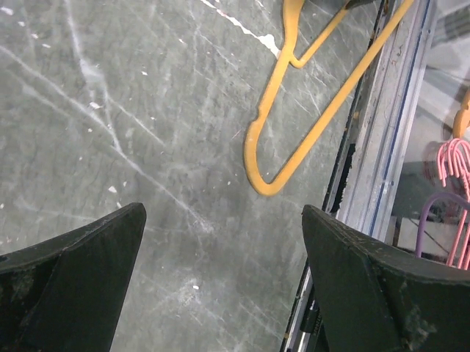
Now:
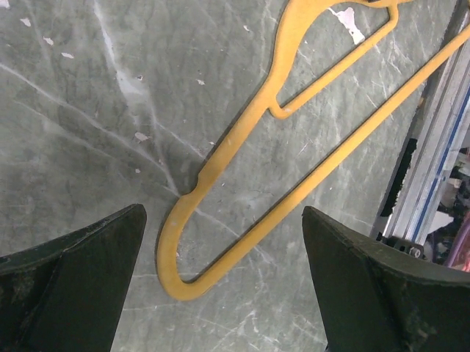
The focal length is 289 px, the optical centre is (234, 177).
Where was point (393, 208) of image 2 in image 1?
[340, 204]
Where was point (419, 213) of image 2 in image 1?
[372, 213]
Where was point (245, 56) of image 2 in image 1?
[181, 59]
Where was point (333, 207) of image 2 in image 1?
hidden
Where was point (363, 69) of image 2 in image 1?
[288, 78]
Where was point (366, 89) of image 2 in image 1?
[293, 94]
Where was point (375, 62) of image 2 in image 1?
[299, 75]
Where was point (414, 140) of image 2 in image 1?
[353, 144]
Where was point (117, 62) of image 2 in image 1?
[81, 54]
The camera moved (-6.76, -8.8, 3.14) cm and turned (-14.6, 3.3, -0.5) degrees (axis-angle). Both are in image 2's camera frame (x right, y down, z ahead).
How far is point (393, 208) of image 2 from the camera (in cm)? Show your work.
Match in image 1: (340, 204)
Lens distortion: small
Corrected for the turn = (340, 204) rotated by (14.6, -3.3, 0.5) degrees = (322, 131)
Parallax in y = 131 - 208 = -77 px
Pixels from centre = 131 - 177 = -46 px
Depth = (focal length × move down - pixels from centre × move ahead) / parallax = (289 × (-8.8) - (-46) × 3.14) / (-77) = (-2543.2 - (-144.44)) / (-77) = -2398.76 / (-77) = 31.2 cm
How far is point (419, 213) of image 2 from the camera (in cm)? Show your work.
Match in image 1: (372, 213)
Lens distortion: small
Corrected for the turn = (372, 213) rotated by (14.6, -3.3, 0.5) degrees = (352, 140)
Parallax in y = 140 - 213 = -73 px
Pixels from centre = 140 - 177 = -37 px
Depth = (focal length × move down - pixels from centre × move ahead) / parallax = (289 × (-8.8) - (-37) × 3.14) / (-73) = (-2543.2 - (-116.18)) / (-73) = -2427.02 / (-73) = 33.2 cm
